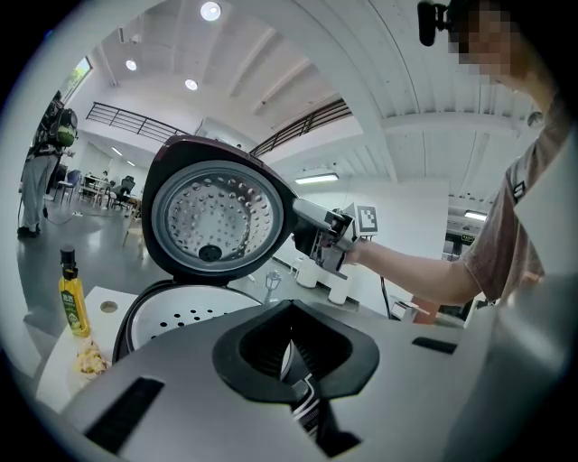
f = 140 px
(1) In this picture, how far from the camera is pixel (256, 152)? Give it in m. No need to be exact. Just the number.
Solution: 4.5
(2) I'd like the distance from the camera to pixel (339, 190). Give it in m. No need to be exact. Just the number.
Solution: 3.0
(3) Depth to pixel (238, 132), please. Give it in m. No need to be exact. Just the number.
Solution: 5.5
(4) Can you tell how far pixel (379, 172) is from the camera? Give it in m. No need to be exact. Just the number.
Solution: 2.4
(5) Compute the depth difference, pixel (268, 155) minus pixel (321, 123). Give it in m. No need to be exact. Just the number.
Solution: 1.0
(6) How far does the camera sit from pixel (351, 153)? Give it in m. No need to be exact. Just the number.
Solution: 2.2
